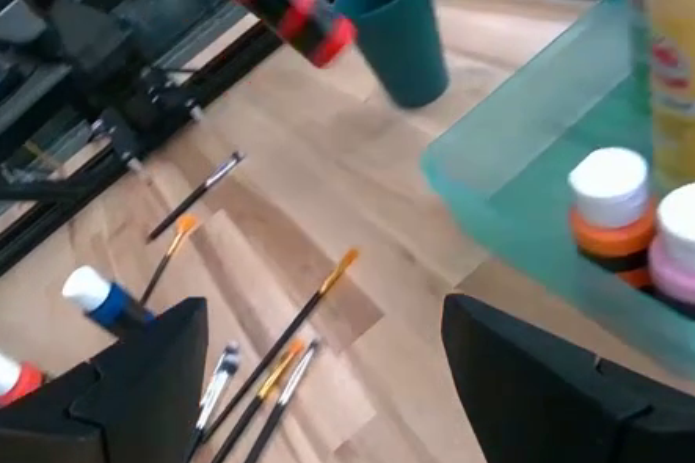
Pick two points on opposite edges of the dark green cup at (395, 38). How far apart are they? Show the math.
Real size ≈ 6.2 cm
Opposite edges: (364, 57), (433, 16)
Size in the image = √((433 - 364)² + (57 - 16)²) = 80 px
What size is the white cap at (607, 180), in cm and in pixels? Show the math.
Real size ≈ 3.3 cm
Opposite edges: (607, 148), (607, 226)
Size in the image = 226 - 148 = 78 px
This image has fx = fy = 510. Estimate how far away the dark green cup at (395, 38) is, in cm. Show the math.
Depth = focal length · real size / size in the image = 510 · 6.2 / 80 = 39.5 cm
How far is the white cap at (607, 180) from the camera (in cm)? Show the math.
Depth = focal length · real size / size in the image = 510 · 3.3 / 78 = 21.6 cm
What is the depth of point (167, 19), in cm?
335.5
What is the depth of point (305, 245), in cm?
41.9
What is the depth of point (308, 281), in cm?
39.0
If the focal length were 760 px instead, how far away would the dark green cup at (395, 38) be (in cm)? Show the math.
Depth = focal length · real size / size in the image = 760 · 6.2 / 80 = 58.9 cm
